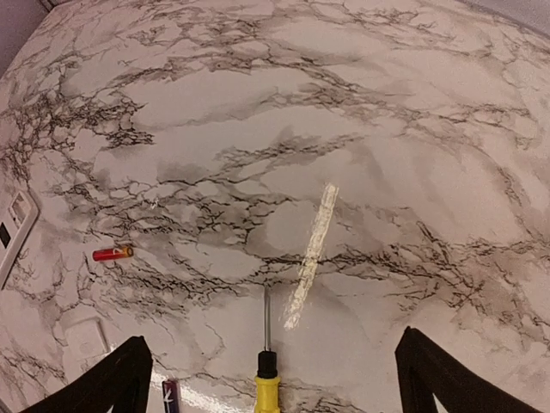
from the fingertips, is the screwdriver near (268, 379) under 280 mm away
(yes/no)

Yes

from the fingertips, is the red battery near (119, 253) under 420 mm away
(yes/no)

Yes

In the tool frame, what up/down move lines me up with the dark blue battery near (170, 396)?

138 mm down

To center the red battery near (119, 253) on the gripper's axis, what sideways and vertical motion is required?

135 mm left / 58 mm down

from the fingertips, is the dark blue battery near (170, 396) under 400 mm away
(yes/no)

Yes

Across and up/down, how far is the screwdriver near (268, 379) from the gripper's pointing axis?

2 mm left / 109 mm down

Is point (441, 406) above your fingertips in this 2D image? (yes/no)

No

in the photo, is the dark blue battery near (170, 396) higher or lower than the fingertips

Lower

